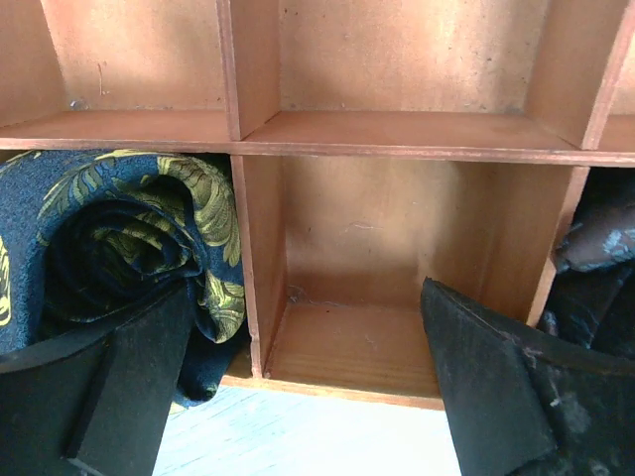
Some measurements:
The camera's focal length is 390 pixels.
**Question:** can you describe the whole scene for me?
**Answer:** a reddish-brown wooden organizer split into compartments sits on a pale surface. a rolled blue cloth with a gold leaf pattern fills a compartment on the left, and a darker patterned cloth sits on the right, with an empty compartment between them. two dark gripper fingers reach in from the bottom of the view.

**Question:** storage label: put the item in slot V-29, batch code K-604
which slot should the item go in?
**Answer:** it should go in slot V-29.

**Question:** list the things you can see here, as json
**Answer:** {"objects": ["wooden compartment organizer", "rolled blue fabric with gold leaf pattern", "dark blue patterned fabric", "two dark gripper fingers", "pale surface"]}

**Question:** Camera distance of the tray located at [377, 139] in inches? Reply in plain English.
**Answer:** The depth of the tray located at [377, 139] is 4.0 in.

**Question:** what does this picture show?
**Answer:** it shows a wooden organizer with square compartments, some holding dark patterned fabric, with two dark gripper fingers in front.

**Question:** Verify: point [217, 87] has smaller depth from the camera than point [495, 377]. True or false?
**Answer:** False

